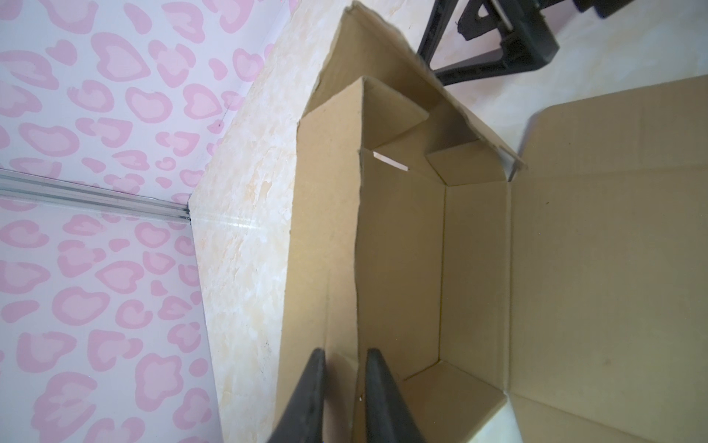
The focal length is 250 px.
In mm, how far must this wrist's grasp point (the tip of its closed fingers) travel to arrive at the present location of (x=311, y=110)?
101

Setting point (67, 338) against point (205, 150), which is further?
point (205, 150)

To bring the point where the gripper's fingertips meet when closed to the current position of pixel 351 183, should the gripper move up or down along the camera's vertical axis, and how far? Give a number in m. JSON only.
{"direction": "up", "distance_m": 0.063}

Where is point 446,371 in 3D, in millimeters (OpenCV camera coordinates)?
(76, 107, 188)

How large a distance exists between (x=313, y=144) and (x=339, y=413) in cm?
9.5

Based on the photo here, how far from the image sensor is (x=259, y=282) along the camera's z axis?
1.283ft

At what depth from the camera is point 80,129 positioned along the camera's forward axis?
460mm

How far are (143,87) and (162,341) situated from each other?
45.7 centimetres

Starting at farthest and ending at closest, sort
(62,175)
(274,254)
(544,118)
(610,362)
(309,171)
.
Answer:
(62,175) → (274,254) → (544,118) → (610,362) → (309,171)

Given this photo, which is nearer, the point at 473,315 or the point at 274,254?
the point at 473,315

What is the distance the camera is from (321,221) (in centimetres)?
10.2

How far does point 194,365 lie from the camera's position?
505mm

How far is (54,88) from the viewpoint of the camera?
0.406 m

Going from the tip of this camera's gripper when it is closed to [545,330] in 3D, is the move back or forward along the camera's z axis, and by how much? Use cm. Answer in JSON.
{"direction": "forward", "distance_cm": 6.9}

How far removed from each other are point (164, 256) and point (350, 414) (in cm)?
67.6

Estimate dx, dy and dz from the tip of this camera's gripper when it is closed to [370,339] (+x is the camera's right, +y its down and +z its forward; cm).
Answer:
(1.4, 1.6, 5.3)

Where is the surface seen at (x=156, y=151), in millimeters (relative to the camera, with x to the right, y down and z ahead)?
(-417, -144, 547)

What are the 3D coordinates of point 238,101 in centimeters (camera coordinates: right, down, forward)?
(-23.6, -24.3, 54.1)

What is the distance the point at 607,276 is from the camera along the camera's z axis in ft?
0.487

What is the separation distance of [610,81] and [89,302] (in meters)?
0.744

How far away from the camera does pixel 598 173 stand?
0.156 m

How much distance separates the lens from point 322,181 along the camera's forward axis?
0.103 meters

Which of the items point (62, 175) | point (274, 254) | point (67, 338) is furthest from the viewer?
point (62, 175)

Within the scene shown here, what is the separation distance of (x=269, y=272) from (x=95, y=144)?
45.0 centimetres

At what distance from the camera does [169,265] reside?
0.588 metres

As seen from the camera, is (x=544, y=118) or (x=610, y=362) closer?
(x=610, y=362)

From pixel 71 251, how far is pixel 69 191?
0.122m
